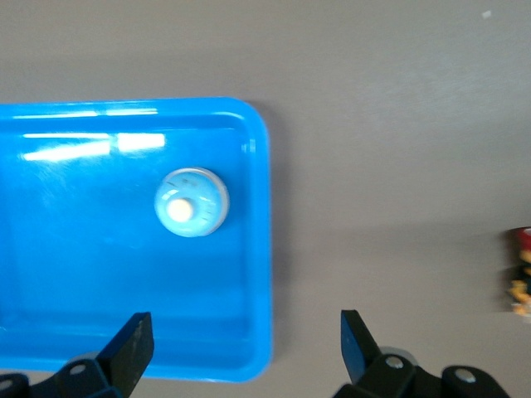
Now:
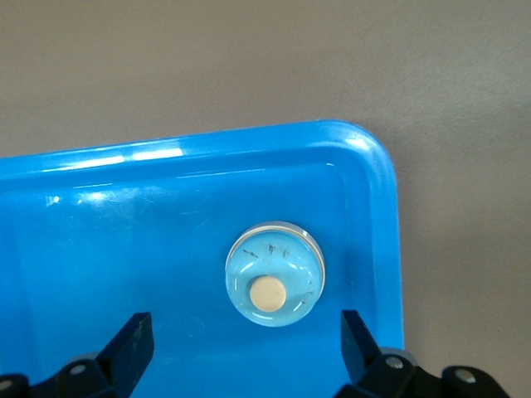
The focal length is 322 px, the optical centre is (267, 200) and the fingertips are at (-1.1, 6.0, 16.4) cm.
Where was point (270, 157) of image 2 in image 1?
[192, 120]
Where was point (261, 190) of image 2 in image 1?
[187, 144]
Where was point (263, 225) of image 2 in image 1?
[185, 168]
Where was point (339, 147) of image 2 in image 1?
[233, 116]
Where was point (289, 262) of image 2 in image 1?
[196, 191]
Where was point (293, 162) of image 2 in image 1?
[208, 125]
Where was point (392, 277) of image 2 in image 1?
[262, 205]
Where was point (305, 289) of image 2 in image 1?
[205, 210]
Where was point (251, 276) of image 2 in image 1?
[170, 198]
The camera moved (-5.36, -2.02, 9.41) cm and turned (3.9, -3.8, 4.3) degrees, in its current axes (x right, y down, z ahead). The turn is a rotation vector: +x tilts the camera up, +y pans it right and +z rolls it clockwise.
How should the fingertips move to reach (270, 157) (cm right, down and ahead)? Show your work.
Same point in image 1: (192, 120)
Lens distortion: small
Without the rotation = (192, 120) rotated by (-3.9, 3.8, -4.3) degrees = (210, 149)
Shift in x = 210 - 270 = -60 px
Pixels from centre = 210 - 267 = -57 px
Depth = (focal length * move right - pixels from centre * move ahead) / shift = (322 * (-5.36) - (-57) * 9.41) / (-60) = (-1725.92 - (-536.37)) / (-60) = -1189.55 / (-60) = 19.8 cm
Right of the camera = (x - centre x) * depth / focal length = (270 - 267) * 19.8 / 322 = 0.2 cm
Down from the camera = (y - centre y) * depth / focal length = (157 - 200) * 19.8 / 322 = -2.6 cm
Offset = (right, down, depth) - fingertips = (0.2, -2.6, 19.8) - (-1.1, 6.0, 16.4) = (1.3, -8.6, 3.4) cm
Between the fingers? no
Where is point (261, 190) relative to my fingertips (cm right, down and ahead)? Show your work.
Same point in image 1: (187, 144)
Lens distortion: small
Without the rotation = (187, 144) rotated by (-3.9, 3.8, -4.3) degrees = (207, 172)
Shift in x = 207 - 261 = -54 px
Pixels from centre = 207 - 267 = -60 px
Depth = (focal length * move right - pixels from centre * move ahead) / shift = (322 * (-5.36) - (-60) * 9.41) / (-54) = (-1725.92 - (-564.6)) / (-54) = -1161.32 / (-54) = 21.5 cm
Right of the camera = (x - centre x) * depth / focal length = (261 - 267) * 21.5 / 322 = -0.4 cm
Down from the camera = (y - centre y) * depth / focal length = (190 - 200) * 21.5 / 322 = -0.7 cm
Offset = (right, down, depth) - fingertips = (-0.4, -0.7, 21.5) - (-1.1, 6.0, 16.4) = (0.7, -6.7, 5.1) cm
Between the fingers? no
